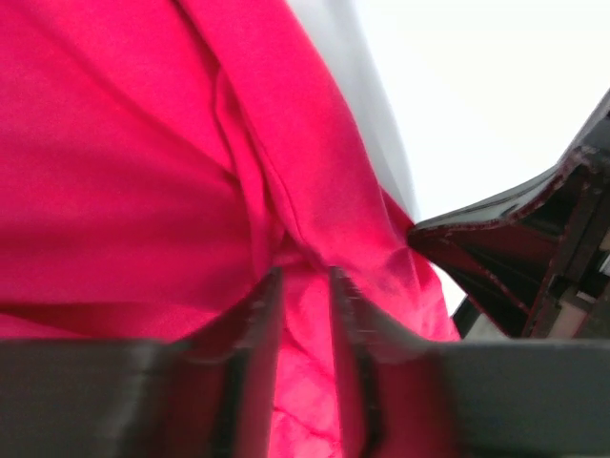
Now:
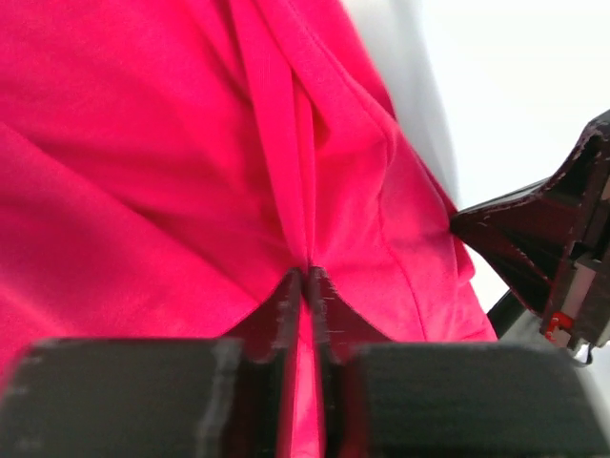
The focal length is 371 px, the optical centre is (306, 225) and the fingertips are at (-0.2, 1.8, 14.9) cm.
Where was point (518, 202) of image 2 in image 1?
[486, 225]
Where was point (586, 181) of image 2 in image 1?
[569, 214]
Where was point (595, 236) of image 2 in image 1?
[579, 270]
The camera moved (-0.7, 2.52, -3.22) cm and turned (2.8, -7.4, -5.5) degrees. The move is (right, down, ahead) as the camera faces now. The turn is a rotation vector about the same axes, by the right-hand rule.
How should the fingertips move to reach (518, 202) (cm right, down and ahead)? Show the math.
Same point in image 1: (486, 225)
Lens distortion: small
With the camera's turn undone = (486, 225) rotated by (-2.8, 7.4, 5.5) degrees = (548, 265)
Parallax in y = 265 − 202 = 63 px
Pixels from centre = 265 − 225 = 40 px
Depth = (focal length × move down − pixels from centre × move ahead) / parallax = (371 × 2.52 − 40 × (-3.22)) / 63 = (934.92 − (-128.8)) / 63 = 1063.72 / 63 = 16.9 cm
Right of the camera = (x − centre x) × depth / focal length = (518 − 306) × 16.9 / 371 = 9.7 cm
Down from the camera = (y − centre y) × depth / focal length = (202 − 225) × 16.9 / 371 = -1.0 cm
From the fingertips = (right, down, depth) − fingertips = (9.7, -1.0, 16.9) − (-0.2, 1.8, 14.9) = (9.9, -2.8, 2.0) cm
Between the fingers? no
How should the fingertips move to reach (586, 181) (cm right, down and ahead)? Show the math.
Same point in image 1: (569, 214)
Lens distortion: small
With the camera's turn undone = (569, 214) rotated by (-2.8, 7.4, 5.5) degrees = (648, 262)
Parallax in y = 262 − 181 = 81 px
Pixels from centre = 262 − 225 = 37 px
Depth = (focal length × move down − pixels from centre × move ahead) / parallax = (371 × 2.52 − 37 × (-3.22)) / 81 = (934.92 − (-119.14)) / 81 = 1054.06 / 81 = 13.0 cm
Right of the camera = (x − centre x) × depth / focal length = (586 − 306) × 13.0 / 371 = 9.8 cm
Down from the camera = (y − centre y) × depth / focal length = (181 − 225) × 13.0 / 371 = -1.5 cm
From the fingertips = (right, down, depth) − fingertips = (9.8, -1.5, 13.0) − (-0.2, 1.8, 14.9) = (10.0, -3.3, -1.9) cm
Between the fingers? no
